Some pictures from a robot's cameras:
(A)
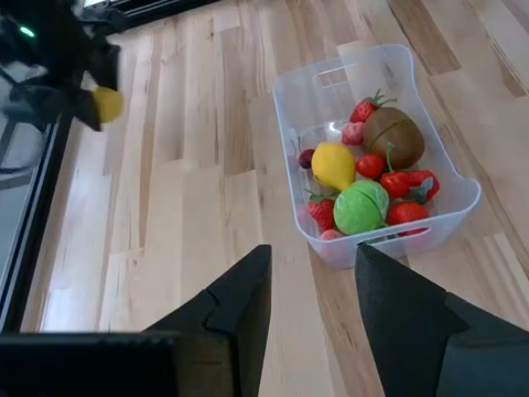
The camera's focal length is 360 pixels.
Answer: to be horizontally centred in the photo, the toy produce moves left.
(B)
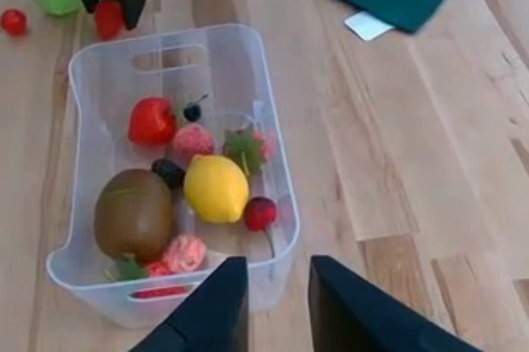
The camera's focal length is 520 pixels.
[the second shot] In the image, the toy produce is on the left.
